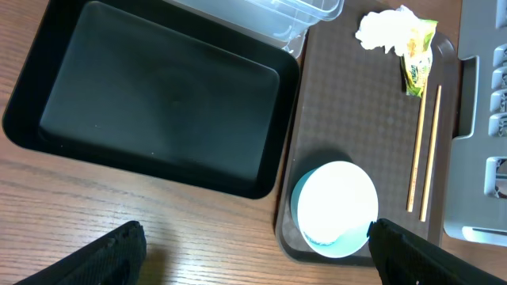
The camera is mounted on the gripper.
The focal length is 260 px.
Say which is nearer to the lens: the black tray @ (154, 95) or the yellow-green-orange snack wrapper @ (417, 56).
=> The black tray
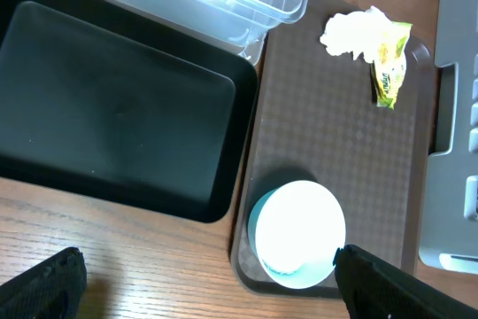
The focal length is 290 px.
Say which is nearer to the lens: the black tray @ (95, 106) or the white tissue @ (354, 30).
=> The black tray
